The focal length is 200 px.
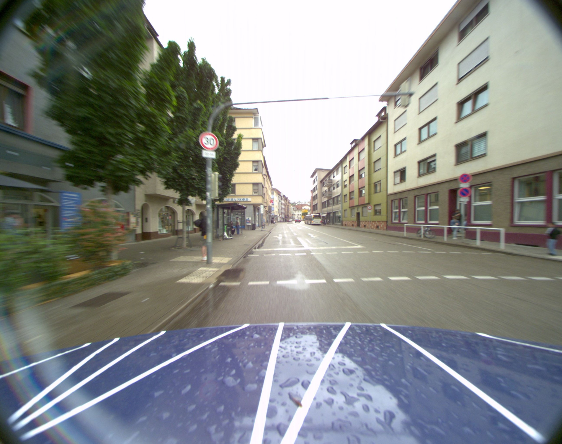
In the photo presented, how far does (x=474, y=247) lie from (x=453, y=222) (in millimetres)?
3371

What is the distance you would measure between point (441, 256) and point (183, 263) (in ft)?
34.9

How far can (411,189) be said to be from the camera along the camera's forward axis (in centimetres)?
1941

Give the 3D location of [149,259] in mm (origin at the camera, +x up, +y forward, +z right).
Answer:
(-1400, 7831, -5283)

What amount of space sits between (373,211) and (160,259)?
26.8 meters

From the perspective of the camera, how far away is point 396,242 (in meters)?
13.9

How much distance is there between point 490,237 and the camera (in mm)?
12038

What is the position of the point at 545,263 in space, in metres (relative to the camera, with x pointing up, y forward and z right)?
(-1.51, 7.52, 10.02)

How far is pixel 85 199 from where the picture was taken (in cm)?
913

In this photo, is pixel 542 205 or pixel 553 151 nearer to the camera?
pixel 553 151

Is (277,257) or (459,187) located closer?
(277,257)

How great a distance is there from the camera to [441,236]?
51.7 ft

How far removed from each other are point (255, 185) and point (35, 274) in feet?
83.2

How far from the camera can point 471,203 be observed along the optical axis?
13.3m

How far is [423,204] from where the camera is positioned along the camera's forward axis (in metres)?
19.3

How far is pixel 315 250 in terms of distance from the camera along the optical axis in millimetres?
10293

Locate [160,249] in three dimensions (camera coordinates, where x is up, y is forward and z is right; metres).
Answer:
(-1.32, 10.37, -6.37)

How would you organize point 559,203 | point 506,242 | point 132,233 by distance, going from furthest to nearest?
1. point 506,242
2. point 559,203
3. point 132,233

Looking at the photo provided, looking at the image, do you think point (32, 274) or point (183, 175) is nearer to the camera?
point (32, 274)

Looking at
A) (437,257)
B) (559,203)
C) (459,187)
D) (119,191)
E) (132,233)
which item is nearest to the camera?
(132,233)

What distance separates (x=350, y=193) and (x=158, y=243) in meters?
32.5

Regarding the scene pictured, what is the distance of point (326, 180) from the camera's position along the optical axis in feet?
193

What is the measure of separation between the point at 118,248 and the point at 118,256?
0.34m
